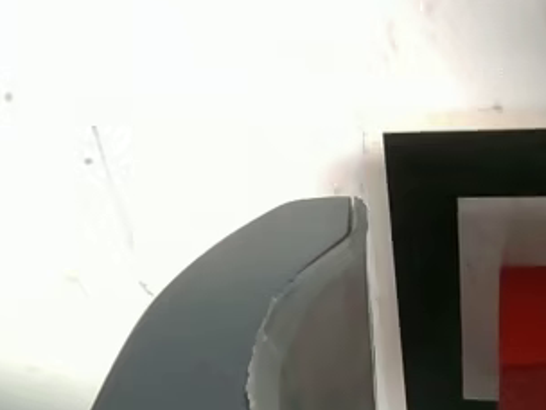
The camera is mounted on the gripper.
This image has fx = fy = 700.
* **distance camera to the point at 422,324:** 20 centimeters.
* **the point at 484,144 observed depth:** 17 centimeters.
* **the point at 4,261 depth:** 23 centimeters.
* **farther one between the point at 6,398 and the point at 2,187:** The point at 6,398.
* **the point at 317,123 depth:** 18 centimeters.
